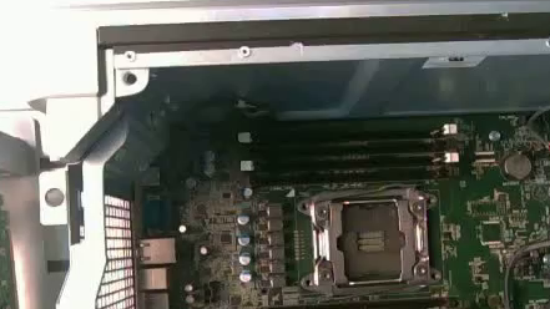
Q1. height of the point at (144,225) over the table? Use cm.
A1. 3.5

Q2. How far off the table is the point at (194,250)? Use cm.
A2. 1.8

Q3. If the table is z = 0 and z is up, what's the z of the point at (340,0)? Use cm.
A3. 0.0

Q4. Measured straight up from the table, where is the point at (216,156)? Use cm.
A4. 1.9

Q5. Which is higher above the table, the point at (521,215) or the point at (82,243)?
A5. point at (82,243)

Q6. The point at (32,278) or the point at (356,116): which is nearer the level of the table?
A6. point at (32,278)

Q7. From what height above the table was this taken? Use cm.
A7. 37.7

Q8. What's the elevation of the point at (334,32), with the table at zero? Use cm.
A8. 16.6

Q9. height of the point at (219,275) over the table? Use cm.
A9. 1.7

